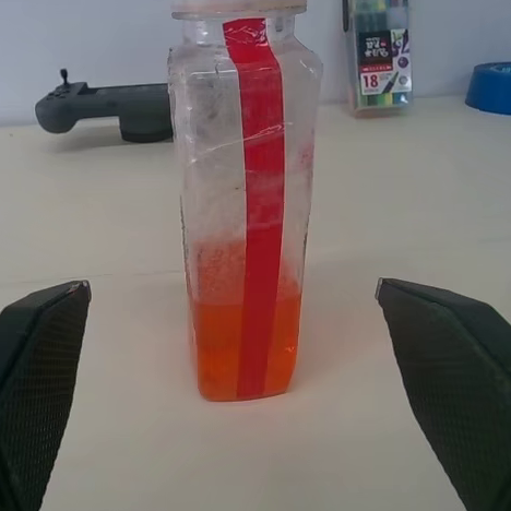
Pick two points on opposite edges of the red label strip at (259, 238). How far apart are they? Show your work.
True span ≈ 12.6 cm
Opposite edges: (251, 19), (265, 382)
Span in the image = sqrt((265 - 251)^2 + (382 - 19)^2) = 363 px
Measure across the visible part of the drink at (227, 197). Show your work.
True span ≈ 4.2 cm
Opposite edges: (180, 197), (311, 197)
Span in the image = 311 - 180 = 131 px
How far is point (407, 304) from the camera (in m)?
0.09
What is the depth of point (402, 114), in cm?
53.2
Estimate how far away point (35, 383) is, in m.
0.07
